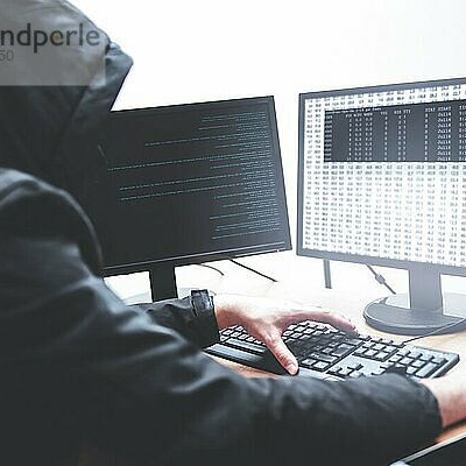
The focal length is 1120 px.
Q1. Could you estimate how far the monitor stand at (424, 308) is from the camera (meters)? A rough figure will do. Tell me briefly.
A1. It's 2.0 metres away.

Q2. What depth does the camera see the black keyboard at (334, 354) at (meters)? A rough figure will do. Tell me briefly.
A2. Its depth is about 1.8 metres.

Q3. What distance separates the computer monitor at (432, 184) from the camera (meters)? A rough figure will do. Tell me briefly.
A3. The depth is 2.0 metres.

Q4. For the log: distance between the black keyboard at (334, 354) and the computer monitor at (432, 184) (meters)? A rough figure will do. Tell me briefly.
A4. Estimated: 0.4 metres.

